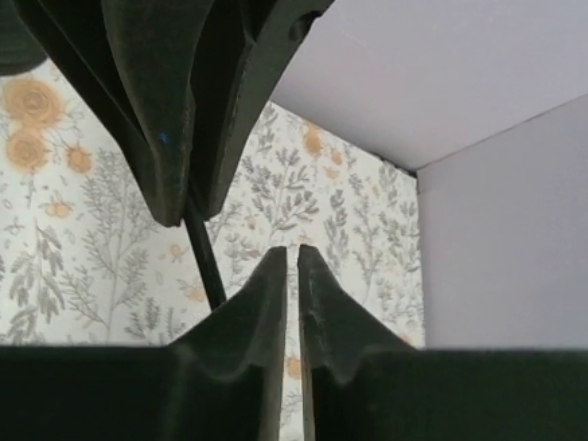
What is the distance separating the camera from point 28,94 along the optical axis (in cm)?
40.6

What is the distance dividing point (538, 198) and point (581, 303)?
0.125m

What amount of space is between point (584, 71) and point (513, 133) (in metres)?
0.114

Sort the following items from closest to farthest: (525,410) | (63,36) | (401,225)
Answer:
(525,410) < (63,36) < (401,225)

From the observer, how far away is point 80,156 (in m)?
0.420

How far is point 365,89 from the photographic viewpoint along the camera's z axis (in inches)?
23.33

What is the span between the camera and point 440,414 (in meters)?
0.032

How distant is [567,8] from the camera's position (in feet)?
1.533

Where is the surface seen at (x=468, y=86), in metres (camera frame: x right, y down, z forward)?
(0.194, -0.149, 0.576)

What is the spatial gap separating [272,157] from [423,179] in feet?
0.862

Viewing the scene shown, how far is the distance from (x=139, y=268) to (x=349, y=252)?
25.0 centimetres

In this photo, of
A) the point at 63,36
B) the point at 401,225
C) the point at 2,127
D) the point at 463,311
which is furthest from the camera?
the point at 401,225

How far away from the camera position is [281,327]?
0.097 m

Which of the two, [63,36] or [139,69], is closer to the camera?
[139,69]

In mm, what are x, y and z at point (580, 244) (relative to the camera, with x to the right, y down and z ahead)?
(294, 24, 539)

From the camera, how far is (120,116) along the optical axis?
15.1 cm

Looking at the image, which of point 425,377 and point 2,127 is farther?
point 2,127

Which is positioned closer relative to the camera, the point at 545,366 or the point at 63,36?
the point at 545,366

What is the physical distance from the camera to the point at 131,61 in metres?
0.099

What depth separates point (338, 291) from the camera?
109 millimetres

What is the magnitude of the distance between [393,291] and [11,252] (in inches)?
16.13

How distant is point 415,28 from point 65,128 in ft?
1.091

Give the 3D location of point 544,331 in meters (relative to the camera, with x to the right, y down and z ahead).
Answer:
(0.257, 0.113, 0.544)
